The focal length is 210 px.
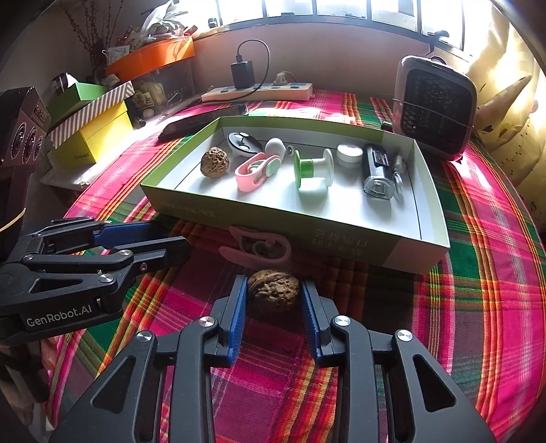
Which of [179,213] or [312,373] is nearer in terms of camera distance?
[312,373]

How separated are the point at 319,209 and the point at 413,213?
87 millimetres

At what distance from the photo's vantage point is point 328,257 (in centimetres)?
13.9

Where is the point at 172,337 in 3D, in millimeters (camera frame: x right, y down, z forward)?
(-40, 45, 70)

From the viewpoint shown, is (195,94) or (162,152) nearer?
(162,152)

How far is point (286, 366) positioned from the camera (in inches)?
3.84

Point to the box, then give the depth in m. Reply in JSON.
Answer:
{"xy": [307, 232], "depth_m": 0.126}

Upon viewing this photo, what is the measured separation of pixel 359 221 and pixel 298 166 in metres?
0.065

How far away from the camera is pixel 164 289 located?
134mm

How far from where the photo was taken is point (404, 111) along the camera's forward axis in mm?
199

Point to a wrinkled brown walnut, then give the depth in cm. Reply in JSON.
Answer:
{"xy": [273, 290], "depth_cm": 10.5}

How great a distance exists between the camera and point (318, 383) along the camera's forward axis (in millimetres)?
89

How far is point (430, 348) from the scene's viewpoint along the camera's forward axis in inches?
3.43

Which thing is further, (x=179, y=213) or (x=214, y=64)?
(x=214, y=64)

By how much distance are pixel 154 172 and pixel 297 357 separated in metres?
0.186

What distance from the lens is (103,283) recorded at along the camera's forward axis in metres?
0.061

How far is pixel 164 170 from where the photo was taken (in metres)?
0.180

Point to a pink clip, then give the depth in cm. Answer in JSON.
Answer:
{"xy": [256, 250], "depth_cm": 13.4}

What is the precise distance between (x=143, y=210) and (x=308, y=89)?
0.377 m

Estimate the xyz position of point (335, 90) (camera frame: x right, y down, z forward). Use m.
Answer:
(0.171, -0.368, 0.454)
